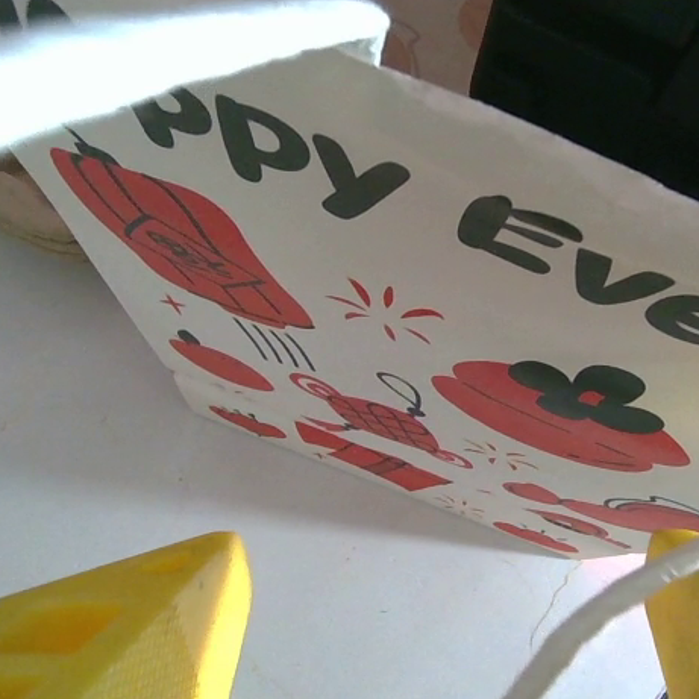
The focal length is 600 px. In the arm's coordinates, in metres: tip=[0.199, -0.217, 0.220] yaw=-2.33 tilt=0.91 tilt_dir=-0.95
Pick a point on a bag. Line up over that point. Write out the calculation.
Bag: pixel (407, 281)
Going straight down, the gripper lands at: (346, 599)
Gap right in the image ≈ -0.008 m (as if seen from straight overhead; perspective puts the point's pixel right of the landing spot)
Gap up in the image ≈ 0.046 m
Image right, in the arm's axes = (cos(yaw), sin(yaw)) = (cos(-2.33), sin(-2.33)) = (-0.688, -0.725)
Image up, in the arm's axes = (-sin(yaw), cos(yaw)) = (0.725, -0.688)
Move = gap right × image right + gap up × image up = -0.008 × (-0.688, -0.725) + 0.046 × (0.725, -0.688) = (0.039, -0.026) m
New position = tip + move = (0.199, -0.217) + (0.039, -0.026) = (0.238, -0.243) m
Length of the move = √(0.039² + (-0.026)²) = 0.047 m
Lined up already (within 0.02 m)? 0.047 ≥ 0.02, so no
